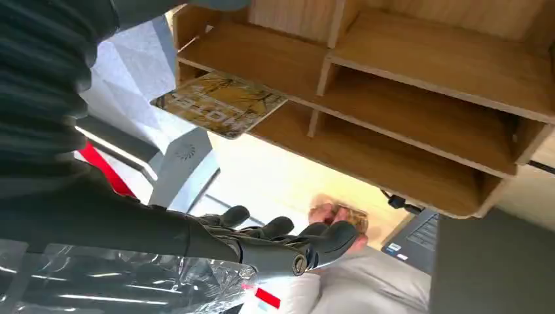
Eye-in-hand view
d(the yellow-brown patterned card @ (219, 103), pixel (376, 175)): 94 mm
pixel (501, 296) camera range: 241 mm
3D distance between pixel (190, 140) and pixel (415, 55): 1330 mm
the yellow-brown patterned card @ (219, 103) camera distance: 148 mm
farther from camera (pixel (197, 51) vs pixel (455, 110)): Pixel (197, 51)
